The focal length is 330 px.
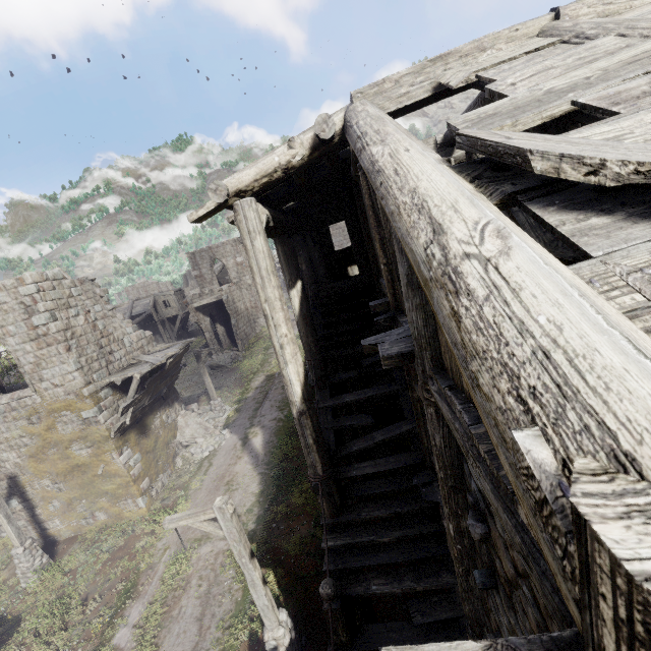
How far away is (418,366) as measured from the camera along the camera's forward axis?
2.97 meters

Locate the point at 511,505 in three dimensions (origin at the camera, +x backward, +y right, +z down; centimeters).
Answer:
(-140, 80, 77)

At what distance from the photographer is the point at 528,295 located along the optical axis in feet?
3.67

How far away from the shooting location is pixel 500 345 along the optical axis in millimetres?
1109

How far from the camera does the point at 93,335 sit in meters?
14.6

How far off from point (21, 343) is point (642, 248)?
58.2 ft

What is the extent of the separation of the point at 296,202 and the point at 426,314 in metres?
7.56

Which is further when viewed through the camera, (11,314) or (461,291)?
(11,314)

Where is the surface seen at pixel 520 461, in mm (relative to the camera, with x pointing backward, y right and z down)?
(-904, 541, 377)

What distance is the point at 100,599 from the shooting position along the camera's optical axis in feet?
37.2

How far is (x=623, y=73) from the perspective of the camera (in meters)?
2.57

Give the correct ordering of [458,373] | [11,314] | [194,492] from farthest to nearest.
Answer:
[194,492] > [11,314] > [458,373]

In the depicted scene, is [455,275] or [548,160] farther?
[548,160]

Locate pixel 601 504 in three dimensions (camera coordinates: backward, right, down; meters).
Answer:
(-0.66, 0.56, 0.36)

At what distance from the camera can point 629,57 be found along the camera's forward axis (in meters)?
2.71

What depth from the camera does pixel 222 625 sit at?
9.25 meters

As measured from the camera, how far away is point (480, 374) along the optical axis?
1.17 metres

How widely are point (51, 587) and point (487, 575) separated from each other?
17499 millimetres

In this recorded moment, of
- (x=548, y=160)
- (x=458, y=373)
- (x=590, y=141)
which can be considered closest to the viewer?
(x=548, y=160)

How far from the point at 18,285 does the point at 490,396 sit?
1678 cm

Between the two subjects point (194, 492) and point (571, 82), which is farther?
point (194, 492)

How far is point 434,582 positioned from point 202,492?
1257cm

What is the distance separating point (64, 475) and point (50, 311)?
7.31 meters
